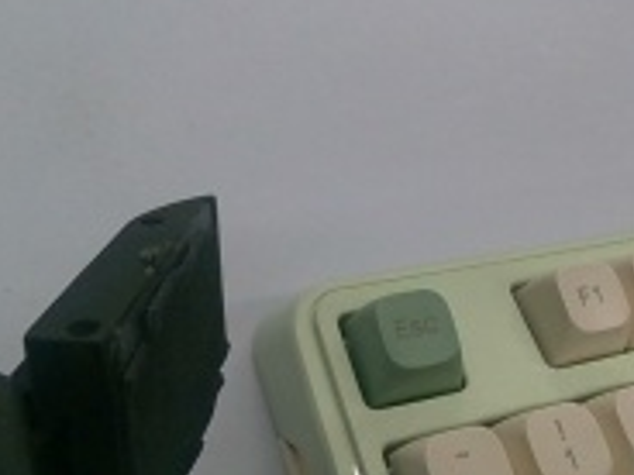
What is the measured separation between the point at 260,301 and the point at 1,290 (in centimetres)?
5.8

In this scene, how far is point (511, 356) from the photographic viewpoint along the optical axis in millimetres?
143

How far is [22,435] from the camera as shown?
0.067 metres

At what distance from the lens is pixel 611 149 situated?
0.776 ft

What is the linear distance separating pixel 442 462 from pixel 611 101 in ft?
0.593

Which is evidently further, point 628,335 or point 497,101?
point 497,101

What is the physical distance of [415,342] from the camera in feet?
0.430

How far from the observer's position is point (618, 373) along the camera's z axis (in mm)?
142

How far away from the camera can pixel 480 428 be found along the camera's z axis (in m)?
0.123

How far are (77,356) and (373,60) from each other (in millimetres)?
200

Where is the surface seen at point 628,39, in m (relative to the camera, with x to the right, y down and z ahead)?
(0.123, -0.078, 0.284)

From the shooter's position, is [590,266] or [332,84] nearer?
[590,266]

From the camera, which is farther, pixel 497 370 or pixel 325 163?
pixel 325 163

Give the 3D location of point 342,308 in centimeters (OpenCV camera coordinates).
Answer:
(0.5, 1.4, 14.4)

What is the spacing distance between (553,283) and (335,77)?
0.411 feet

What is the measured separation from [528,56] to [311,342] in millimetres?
172

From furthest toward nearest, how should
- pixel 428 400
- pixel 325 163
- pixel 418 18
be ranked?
pixel 418 18 → pixel 325 163 → pixel 428 400

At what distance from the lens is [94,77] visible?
23.0cm

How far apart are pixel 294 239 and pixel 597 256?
0.077 m

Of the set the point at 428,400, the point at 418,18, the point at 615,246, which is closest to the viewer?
the point at 428,400

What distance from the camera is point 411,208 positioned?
0.208 m

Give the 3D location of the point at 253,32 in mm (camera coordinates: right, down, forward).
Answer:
(-21, -69, 256)

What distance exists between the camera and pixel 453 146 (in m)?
0.228
